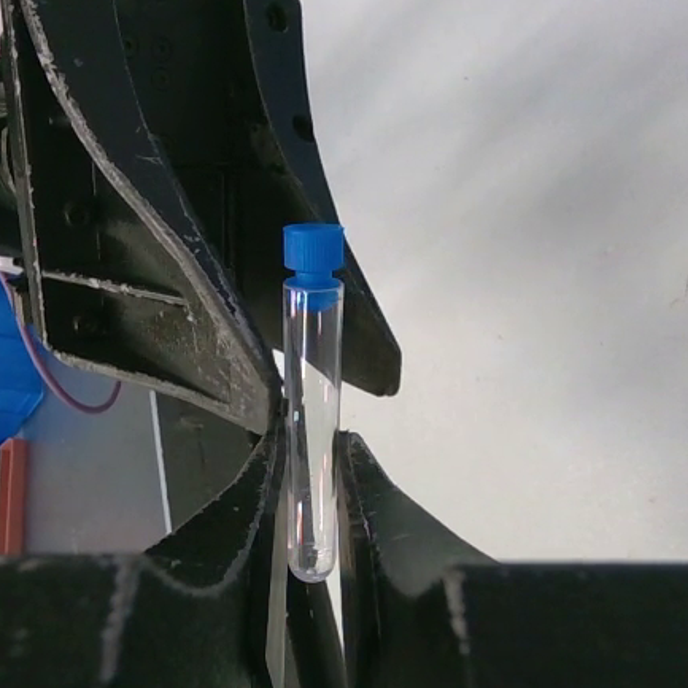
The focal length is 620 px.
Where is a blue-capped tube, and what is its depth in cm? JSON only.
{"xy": [315, 247], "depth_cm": 12.6}
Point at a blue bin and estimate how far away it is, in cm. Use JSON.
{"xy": [7, 390], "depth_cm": 77.1}
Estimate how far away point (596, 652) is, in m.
0.03
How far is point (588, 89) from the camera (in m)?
0.31
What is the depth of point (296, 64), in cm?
18.4
